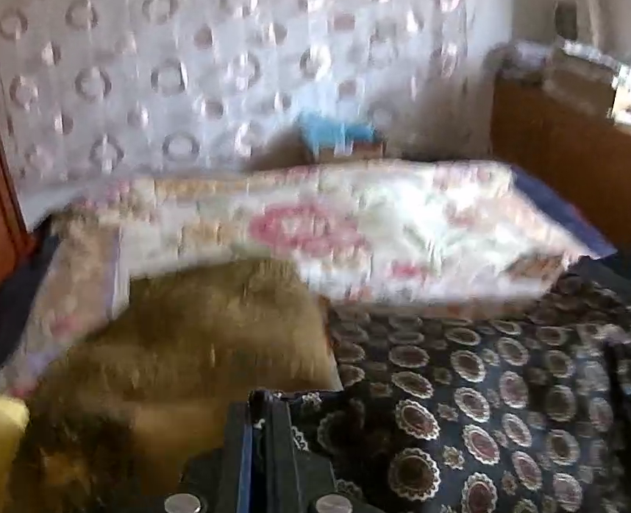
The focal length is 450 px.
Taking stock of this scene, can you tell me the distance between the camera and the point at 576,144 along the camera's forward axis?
1674 millimetres

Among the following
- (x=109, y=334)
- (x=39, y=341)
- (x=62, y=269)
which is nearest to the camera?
(x=109, y=334)

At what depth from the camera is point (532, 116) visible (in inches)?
75.42

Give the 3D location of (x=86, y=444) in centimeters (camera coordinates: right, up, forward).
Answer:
(-11.2, -9.2, 19.1)

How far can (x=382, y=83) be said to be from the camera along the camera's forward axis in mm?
2005

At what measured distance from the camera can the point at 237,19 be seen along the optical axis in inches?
67.57

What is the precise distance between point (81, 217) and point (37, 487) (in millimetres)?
1032

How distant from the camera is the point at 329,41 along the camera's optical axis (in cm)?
186.1

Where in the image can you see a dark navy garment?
[492,439]

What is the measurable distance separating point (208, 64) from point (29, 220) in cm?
101.2

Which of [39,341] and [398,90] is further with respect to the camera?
[398,90]

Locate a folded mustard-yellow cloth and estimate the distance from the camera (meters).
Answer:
(198, 343), 0.248 meters

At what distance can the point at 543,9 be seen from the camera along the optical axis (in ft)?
6.508

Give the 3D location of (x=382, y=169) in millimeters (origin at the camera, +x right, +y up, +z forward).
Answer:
(214, 274, 1411)

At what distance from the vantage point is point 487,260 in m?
0.963

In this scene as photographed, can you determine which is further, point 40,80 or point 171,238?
point 40,80

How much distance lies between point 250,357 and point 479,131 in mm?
2304

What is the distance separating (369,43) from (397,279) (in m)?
1.432

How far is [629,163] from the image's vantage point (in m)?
1.413
